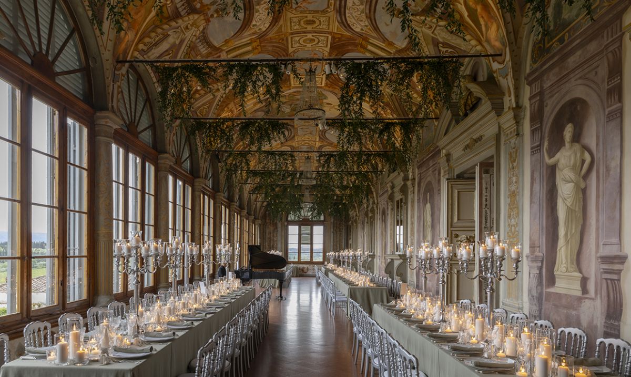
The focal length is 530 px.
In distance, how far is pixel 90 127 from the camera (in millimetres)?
7934

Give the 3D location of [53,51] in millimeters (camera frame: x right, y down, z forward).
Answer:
(-3463, -1803, 6961)

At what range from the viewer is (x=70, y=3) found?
23.9 feet

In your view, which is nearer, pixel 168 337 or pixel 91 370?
pixel 91 370

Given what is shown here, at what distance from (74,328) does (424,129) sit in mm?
10234

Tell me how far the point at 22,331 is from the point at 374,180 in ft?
53.1

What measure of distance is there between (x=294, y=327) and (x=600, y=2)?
28.6 ft

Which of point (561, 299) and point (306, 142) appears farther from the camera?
point (306, 142)

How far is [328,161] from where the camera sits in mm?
15945

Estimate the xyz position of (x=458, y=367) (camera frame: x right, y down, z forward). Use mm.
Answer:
(1225, 1526, 4504)

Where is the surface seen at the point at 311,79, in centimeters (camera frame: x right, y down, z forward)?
(-7, -189, 915)

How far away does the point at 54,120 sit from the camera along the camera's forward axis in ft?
22.9

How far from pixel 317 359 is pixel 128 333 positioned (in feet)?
13.1

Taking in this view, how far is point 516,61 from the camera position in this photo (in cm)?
737

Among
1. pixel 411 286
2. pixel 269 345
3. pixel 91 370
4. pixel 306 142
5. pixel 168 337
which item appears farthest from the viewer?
pixel 306 142

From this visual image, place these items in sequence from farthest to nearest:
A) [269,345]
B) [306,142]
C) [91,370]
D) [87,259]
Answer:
[306,142], [269,345], [87,259], [91,370]

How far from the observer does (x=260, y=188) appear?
19.3 m

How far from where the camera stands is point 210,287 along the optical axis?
32.0 ft

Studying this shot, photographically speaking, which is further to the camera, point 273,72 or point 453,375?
point 273,72

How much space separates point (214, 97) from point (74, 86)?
593 cm

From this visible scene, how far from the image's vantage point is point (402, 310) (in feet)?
26.0

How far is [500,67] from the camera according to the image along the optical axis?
25.5 ft

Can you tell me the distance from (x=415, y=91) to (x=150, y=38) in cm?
588
